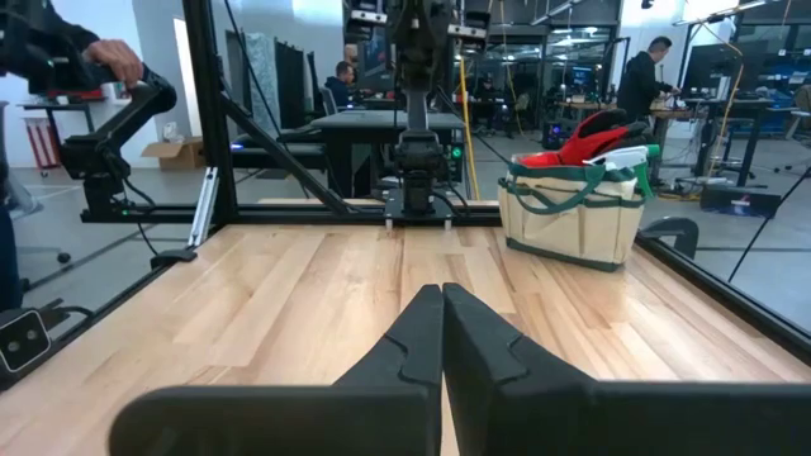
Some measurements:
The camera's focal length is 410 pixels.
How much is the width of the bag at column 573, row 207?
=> about 13.6 cm
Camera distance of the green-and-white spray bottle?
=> about 55.4 cm
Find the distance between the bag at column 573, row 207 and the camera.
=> about 55.9 cm
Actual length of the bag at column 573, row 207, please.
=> about 19.5 cm
